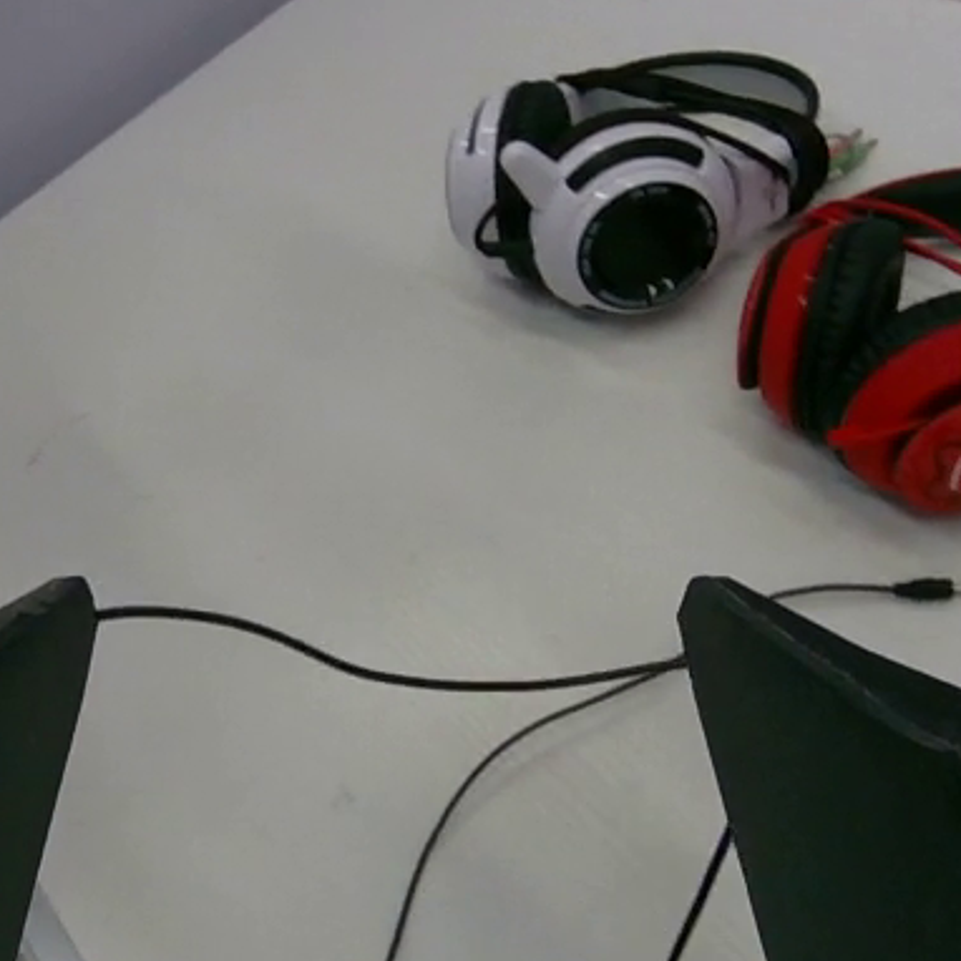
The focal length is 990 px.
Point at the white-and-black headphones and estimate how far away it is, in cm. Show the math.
Pixel: (599, 184)
Edges: (450, 220), (827, 152)
Apparent span = √((827 − 450)² + (220 − 152)²) = 383 px
Physical span ≈ 18.2 cm
Distance = focal length × physical span / apparent span = 990 × 18.2 / 383 = 47.0 cm
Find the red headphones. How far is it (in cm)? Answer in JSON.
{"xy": [947, 398], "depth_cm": 33.6}
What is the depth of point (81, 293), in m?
0.663
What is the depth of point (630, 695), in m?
0.379
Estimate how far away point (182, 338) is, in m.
0.600
